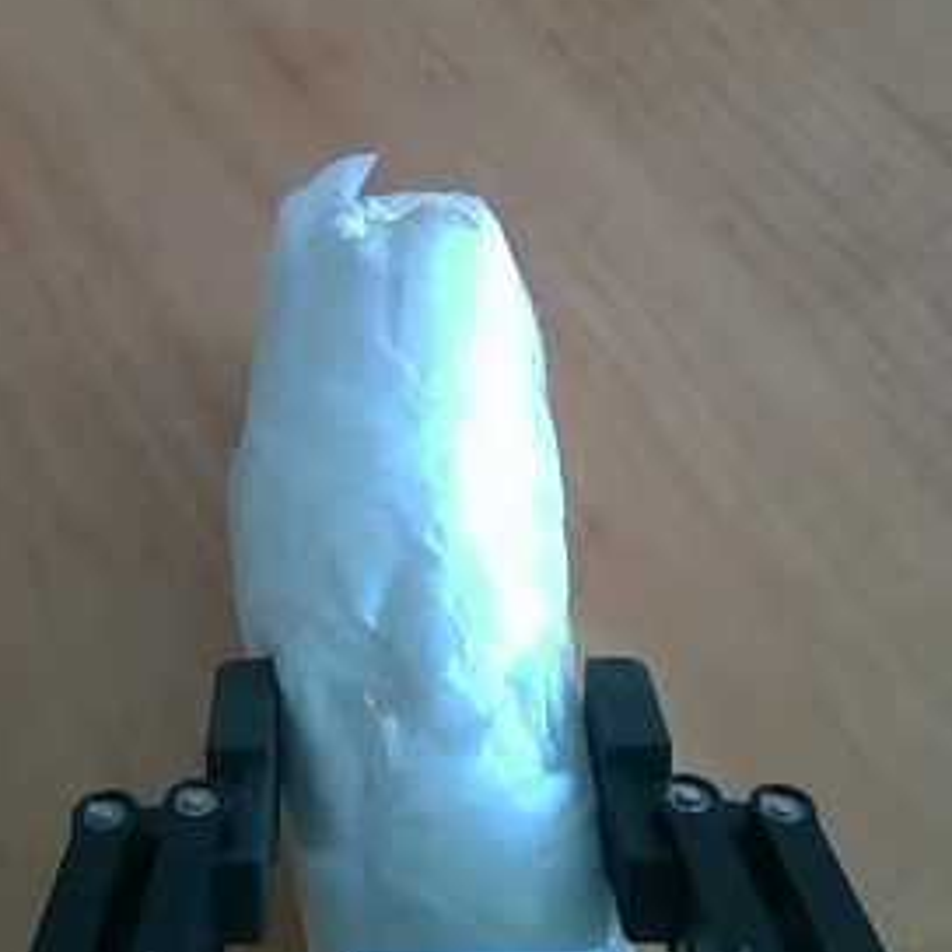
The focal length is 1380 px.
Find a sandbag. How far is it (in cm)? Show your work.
Pixel: (407, 533)
Endpoints: (237, 581), (563, 542)
Span in pixels = sqrt((563 - 237)^2 + (581 - 542)^2) = 328 px
True span: about 4.1 cm
Distance = focal length * true span / span in pixels = 1380 * 4.1 / 328 = 17.2 cm
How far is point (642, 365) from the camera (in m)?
0.234
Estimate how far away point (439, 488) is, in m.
0.168
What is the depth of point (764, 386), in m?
0.231
